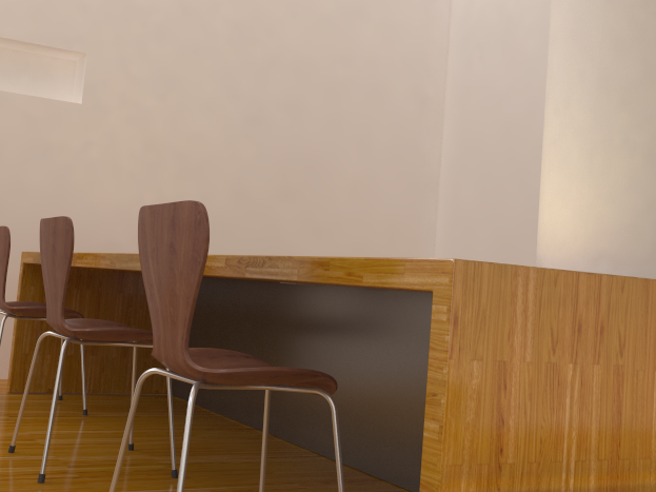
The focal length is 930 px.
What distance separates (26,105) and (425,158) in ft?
7.81

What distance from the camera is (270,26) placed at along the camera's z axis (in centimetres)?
524

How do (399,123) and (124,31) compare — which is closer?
(124,31)

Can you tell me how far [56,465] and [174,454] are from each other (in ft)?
1.13

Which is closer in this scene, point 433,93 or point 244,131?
point 244,131

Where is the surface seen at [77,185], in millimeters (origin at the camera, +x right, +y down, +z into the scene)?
(-1259, -304, 4728)

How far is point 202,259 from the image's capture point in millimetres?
1659

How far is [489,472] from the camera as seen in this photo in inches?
54.4

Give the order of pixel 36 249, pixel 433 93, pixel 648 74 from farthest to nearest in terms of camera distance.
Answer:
pixel 433 93 → pixel 36 249 → pixel 648 74

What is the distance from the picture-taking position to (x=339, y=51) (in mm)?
5454

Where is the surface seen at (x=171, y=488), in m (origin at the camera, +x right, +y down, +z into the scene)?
(-0.41, 0.63, 2.50)

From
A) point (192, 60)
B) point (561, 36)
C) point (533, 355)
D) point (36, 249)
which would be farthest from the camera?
point (192, 60)

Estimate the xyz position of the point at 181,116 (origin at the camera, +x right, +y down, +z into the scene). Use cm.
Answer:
(-78, -69, 499)

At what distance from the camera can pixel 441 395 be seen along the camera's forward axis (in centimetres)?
135

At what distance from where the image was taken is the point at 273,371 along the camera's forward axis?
171 centimetres

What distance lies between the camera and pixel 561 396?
1.45m

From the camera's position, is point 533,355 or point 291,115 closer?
point 533,355

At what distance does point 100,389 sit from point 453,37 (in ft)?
10.1

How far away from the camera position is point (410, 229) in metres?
5.69

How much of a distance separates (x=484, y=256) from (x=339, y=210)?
88 cm

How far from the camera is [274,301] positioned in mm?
3541

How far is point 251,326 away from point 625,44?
6.48 ft

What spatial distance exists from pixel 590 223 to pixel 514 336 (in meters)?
0.91
